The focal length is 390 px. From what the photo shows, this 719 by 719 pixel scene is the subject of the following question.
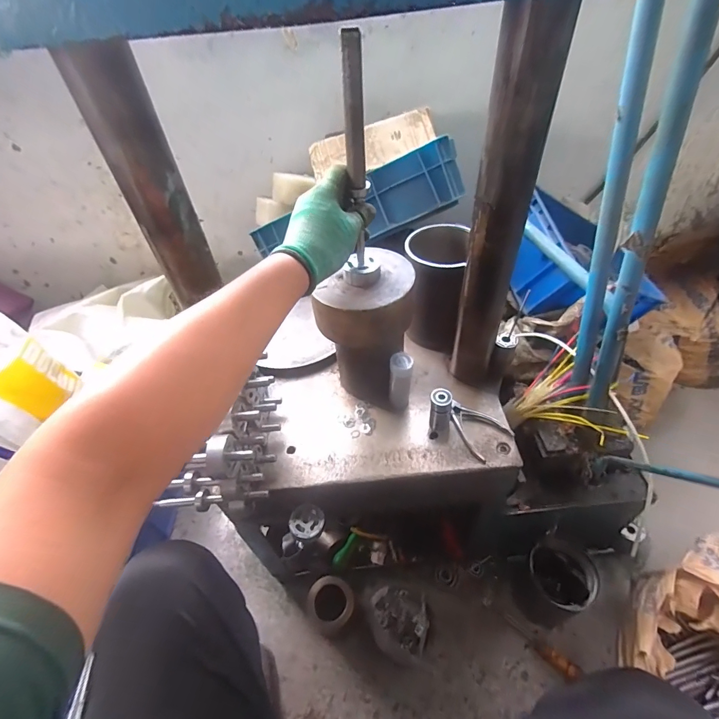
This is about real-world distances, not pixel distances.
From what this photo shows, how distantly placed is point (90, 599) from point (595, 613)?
930 mm

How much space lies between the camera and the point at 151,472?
10.97 inches

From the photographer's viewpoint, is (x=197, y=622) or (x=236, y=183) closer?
(x=197, y=622)

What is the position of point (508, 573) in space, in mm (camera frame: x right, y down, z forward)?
(316, 454, 829)

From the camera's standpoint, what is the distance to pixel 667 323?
1.098m

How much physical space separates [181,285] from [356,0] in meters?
0.357

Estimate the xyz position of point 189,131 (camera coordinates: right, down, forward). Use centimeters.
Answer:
(-37.8, -50.6, 86.8)

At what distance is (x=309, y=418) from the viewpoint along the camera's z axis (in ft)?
2.132

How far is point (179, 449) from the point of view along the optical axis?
0.301 meters

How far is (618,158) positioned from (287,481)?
60.9 cm

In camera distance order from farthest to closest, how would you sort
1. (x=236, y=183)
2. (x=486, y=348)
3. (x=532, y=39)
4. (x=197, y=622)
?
(x=236, y=183) > (x=486, y=348) > (x=197, y=622) > (x=532, y=39)

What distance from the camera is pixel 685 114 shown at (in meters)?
0.397

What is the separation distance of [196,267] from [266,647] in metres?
0.763

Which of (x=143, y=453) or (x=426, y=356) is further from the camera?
(x=426, y=356)

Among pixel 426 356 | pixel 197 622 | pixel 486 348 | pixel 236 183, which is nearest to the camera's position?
pixel 197 622

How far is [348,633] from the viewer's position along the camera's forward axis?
2.611ft

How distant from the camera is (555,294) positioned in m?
0.796

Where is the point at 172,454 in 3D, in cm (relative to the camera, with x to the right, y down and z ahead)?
(-14.1, 7.2, 29.4)

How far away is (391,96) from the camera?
897 millimetres

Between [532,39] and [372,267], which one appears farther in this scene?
[372,267]

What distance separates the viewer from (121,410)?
255 mm

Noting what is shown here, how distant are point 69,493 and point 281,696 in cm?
75.7

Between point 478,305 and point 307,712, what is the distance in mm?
794
